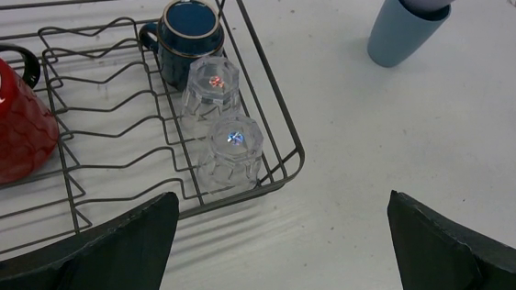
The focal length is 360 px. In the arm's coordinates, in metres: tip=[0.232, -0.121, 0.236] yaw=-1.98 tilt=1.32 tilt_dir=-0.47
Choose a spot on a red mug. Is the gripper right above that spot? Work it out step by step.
Red mug: at (29, 131)
Spot straight below the gripper: (235, 286)
Gap right in the image: about -0.181 m
Gap up in the image: about 0.107 m
Image right, in the arm's axes = (cos(yaw), sin(yaw)) = (cos(-1.98), sin(-1.98)) = (-0.398, -0.917)
Image up, in the arm's axes = (-sin(yaw), cos(yaw)) = (0.917, -0.398)
Move = gap right * image right + gap up * image up = -0.181 * (-0.398, -0.917) + 0.107 * (0.917, -0.398) = (0.170, 0.123) m
Target = tip + move = (0.232, -0.121) + (0.170, 0.123) = (0.402, 0.002) m
Distance to move = sqrt(0.170^2 + 0.123^2) = 0.210 m
Lined up (within 0.02 m)? 0.210 >= 0.02, so no
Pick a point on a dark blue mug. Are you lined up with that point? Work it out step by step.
Dark blue mug: at (188, 32)
Spot straight below the gripper: (235, 286)
Gap right in the image: about -0.067 m
Gap up in the image: about 0.204 m
Image right, in the arm's axes = (cos(yaw), sin(yaw)) = (cos(-1.98), sin(-1.98)) = (-0.398, -0.917)
Image up, in the arm's axes = (-sin(yaw), cos(yaw)) = (0.917, -0.398)
Move = gap right * image right + gap up * image up = -0.067 * (-0.398, -0.917) + 0.204 * (0.917, -0.398) = (0.214, -0.020) m
Target = tip + move = (0.232, -0.121) + (0.214, -0.020) = (0.446, -0.141) m
Distance to move = sqrt(0.214^2 + (-0.020)^2) = 0.215 m
Lined up (within 0.02 m)? 0.215 >= 0.02, so no
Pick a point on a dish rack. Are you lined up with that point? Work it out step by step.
Dish rack: at (123, 153)
Spot straight below the gripper: (235, 286)
Gap right in the image: about -0.124 m
Gap up in the image: about 0.126 m
Image right, in the arm's axes = (cos(yaw), sin(yaw)) = (cos(-1.98), sin(-1.98)) = (-0.398, -0.917)
Image up, in the arm's axes = (-sin(yaw), cos(yaw)) = (0.917, -0.398)
Move = gap right * image right + gap up * image up = -0.124 * (-0.398, -0.917) + 0.126 * (0.917, -0.398) = (0.165, 0.064) m
Target = tip + move = (0.232, -0.121) + (0.165, 0.064) = (0.397, -0.057) m
Distance to move = sqrt(0.165^2 + 0.064^2) = 0.177 m
Lined up (within 0.02 m)? 0.177 >= 0.02, so no
